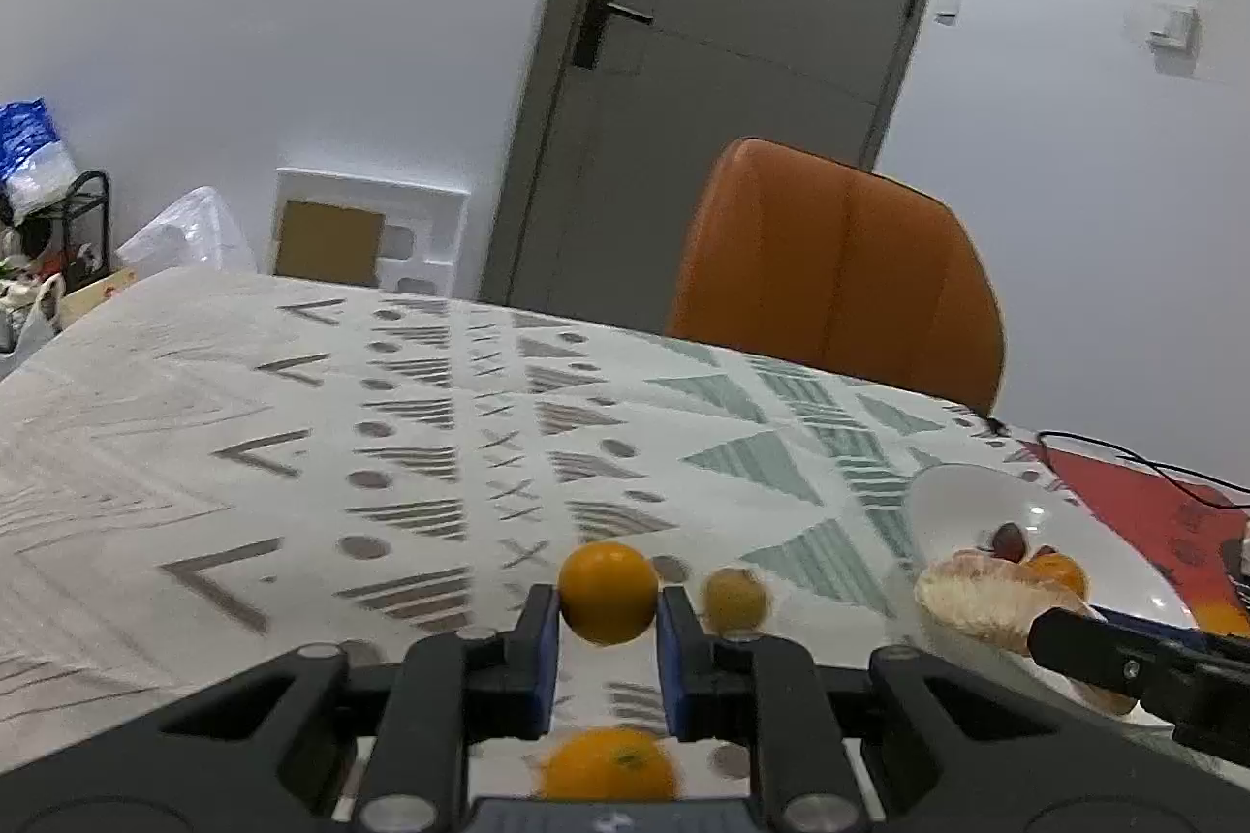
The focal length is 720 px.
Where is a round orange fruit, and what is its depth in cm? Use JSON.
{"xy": [609, 588], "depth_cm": 13.9}
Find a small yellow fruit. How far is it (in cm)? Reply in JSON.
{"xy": [734, 597], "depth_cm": 26.4}
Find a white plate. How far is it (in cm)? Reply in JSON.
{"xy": [954, 505], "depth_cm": 36.1}
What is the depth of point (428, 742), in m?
0.073
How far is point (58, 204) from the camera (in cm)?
121.3
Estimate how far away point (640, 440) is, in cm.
37.8
